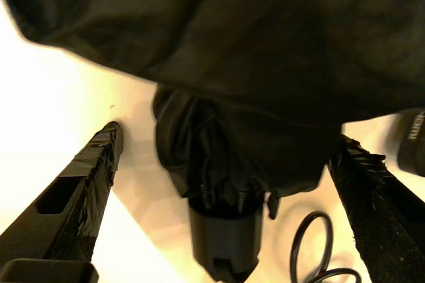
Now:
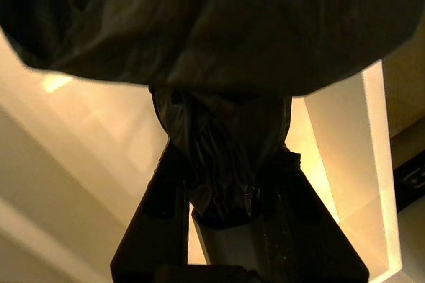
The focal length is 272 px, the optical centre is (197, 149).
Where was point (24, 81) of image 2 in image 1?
out of view
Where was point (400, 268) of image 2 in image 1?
out of view
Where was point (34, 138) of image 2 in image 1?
out of view
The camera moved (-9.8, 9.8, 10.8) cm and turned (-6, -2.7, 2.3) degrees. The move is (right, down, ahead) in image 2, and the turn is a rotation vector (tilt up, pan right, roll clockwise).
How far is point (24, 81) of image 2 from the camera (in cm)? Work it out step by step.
In image 1: out of view, so can't triangulate
Depth ≈ 15.3 cm
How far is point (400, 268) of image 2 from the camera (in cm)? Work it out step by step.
In image 1: out of view, so can't triangulate
Depth ≈ 24.1 cm
